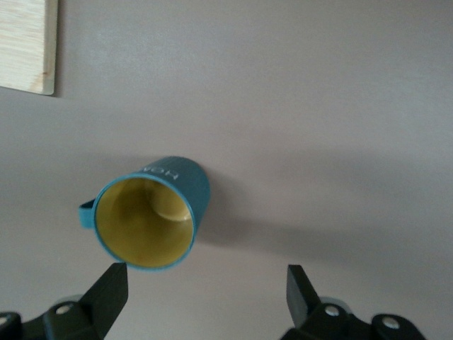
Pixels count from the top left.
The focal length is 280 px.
**gripper too close to the handle. which way should it move sideways, left or right? Format: JSON**
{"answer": "right"}

**If the gripper has to avoid the handle, which way should it move vertically in the image, up or down? Format: JSON**
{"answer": "down"}

**is the cup on the right or left of the robot hand in this shot? Format: JSON**
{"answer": "left"}

